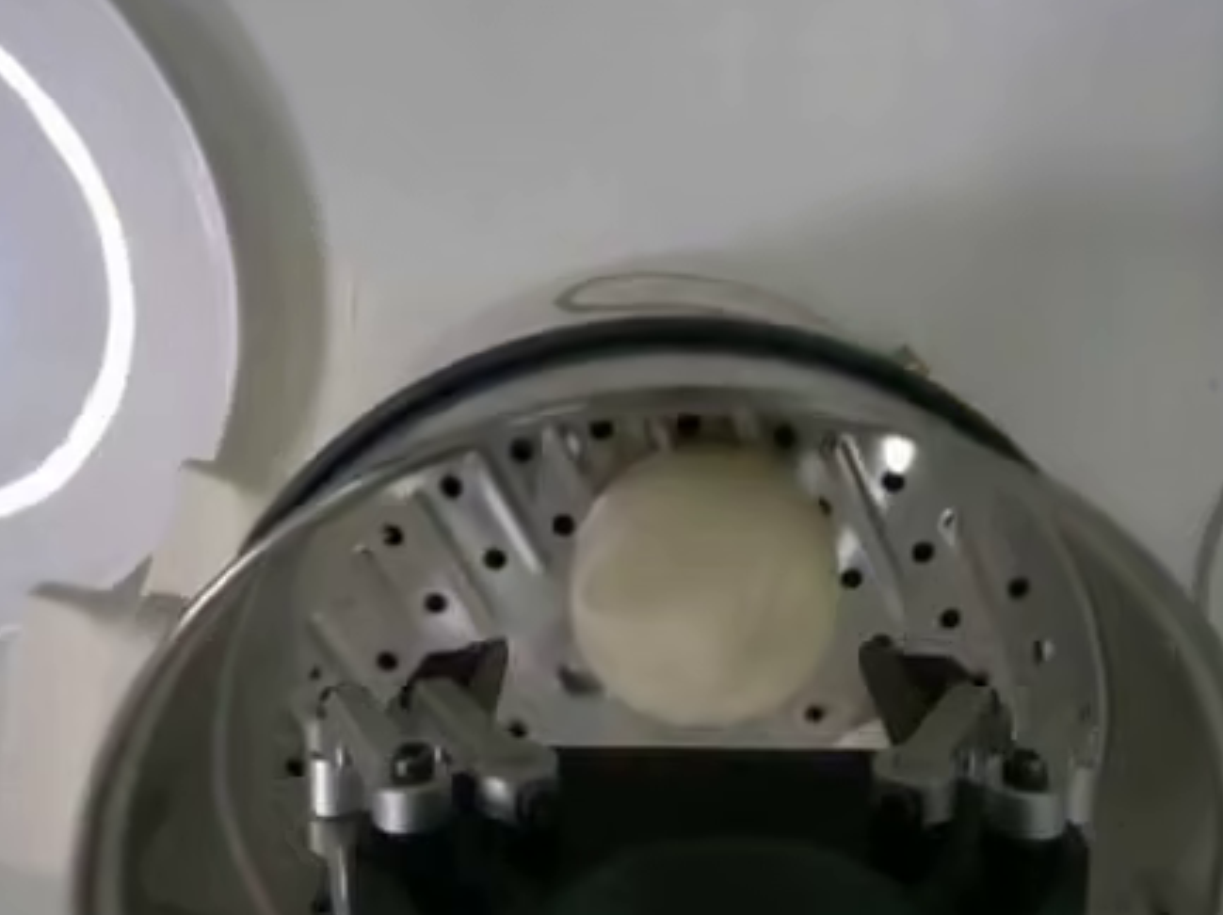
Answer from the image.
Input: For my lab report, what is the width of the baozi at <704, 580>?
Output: 7.0 centimetres
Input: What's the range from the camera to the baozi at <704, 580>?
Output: 23.0 centimetres
